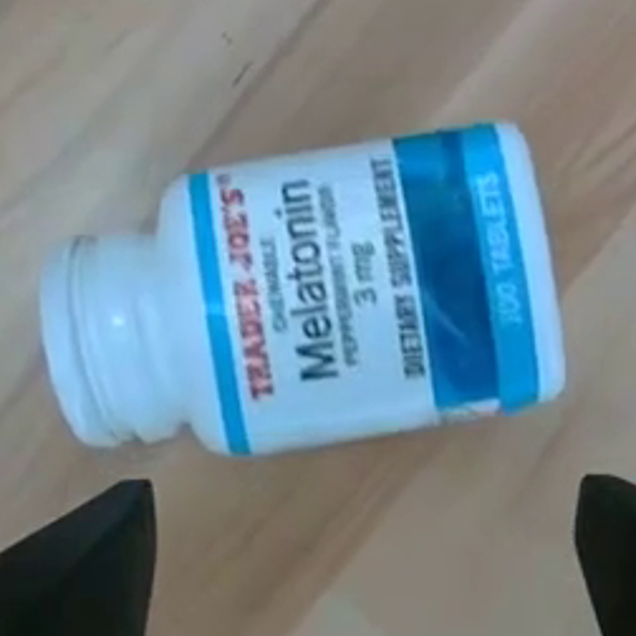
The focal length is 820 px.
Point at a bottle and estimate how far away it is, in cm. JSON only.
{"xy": [324, 314], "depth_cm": 13.1}
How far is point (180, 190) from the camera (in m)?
0.135
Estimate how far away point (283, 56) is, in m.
0.171
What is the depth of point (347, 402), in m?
0.132
